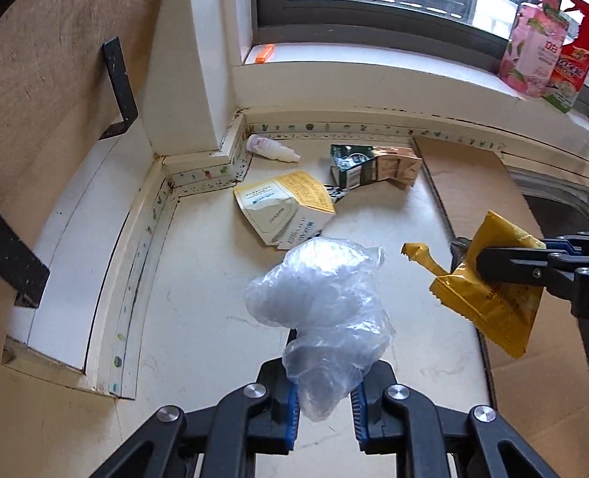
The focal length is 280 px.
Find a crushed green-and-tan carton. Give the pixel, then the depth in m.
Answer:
(371, 171), 0.319 m

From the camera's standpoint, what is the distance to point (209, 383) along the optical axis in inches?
8.33

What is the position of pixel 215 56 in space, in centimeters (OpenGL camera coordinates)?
(-9.6, 21.5, -27.5)

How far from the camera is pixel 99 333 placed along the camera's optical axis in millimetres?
202

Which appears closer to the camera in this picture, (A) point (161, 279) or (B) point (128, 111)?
(B) point (128, 111)

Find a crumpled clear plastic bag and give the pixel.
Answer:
(322, 305)

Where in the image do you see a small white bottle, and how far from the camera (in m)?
(272,148), 0.359 m

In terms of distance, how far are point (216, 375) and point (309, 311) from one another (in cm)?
17.3

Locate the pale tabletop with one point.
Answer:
[212, 323]

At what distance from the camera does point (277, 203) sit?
0.26 m

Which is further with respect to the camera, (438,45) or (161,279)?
(438,45)

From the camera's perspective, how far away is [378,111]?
38.0 centimetres

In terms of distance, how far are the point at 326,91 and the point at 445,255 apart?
10.68 inches

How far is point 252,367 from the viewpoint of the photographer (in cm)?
21.9

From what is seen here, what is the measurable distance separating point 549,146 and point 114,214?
0.70 m

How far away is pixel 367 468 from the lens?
6.40 inches

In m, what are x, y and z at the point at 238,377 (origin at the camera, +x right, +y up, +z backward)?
(-0.049, -0.114, -0.214)

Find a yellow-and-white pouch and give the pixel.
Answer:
[283,212]

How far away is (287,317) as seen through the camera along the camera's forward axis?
9.1 cm

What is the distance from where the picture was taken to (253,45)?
386 mm

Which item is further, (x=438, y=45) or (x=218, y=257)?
(x=438, y=45)

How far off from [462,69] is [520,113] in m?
0.12
